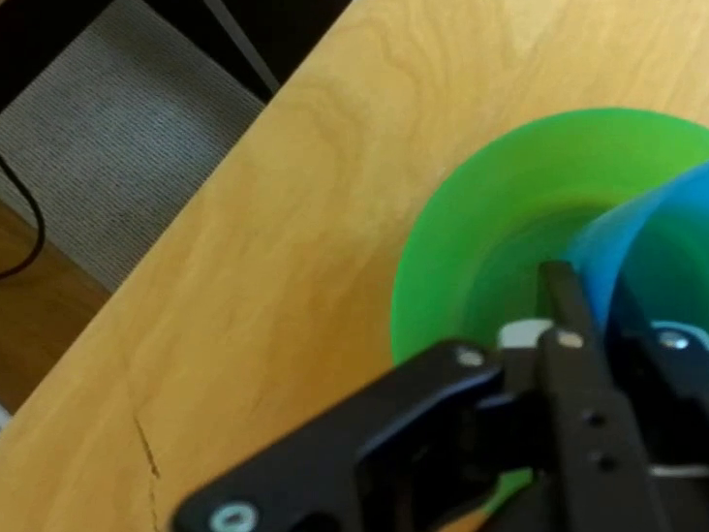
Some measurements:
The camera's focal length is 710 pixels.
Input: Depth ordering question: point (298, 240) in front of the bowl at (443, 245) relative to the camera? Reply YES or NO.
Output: NO
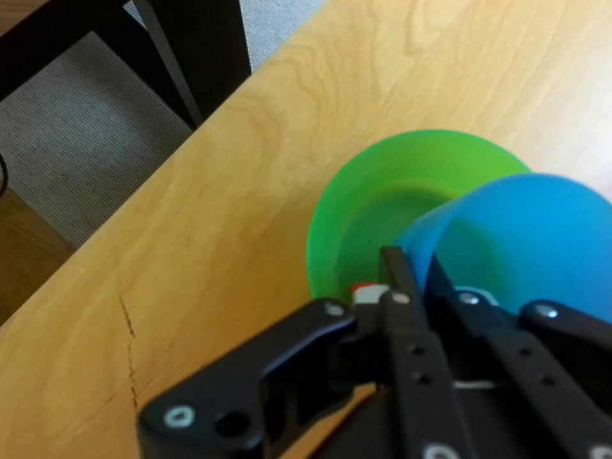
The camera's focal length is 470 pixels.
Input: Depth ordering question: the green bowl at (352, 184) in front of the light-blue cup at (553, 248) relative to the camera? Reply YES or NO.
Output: NO
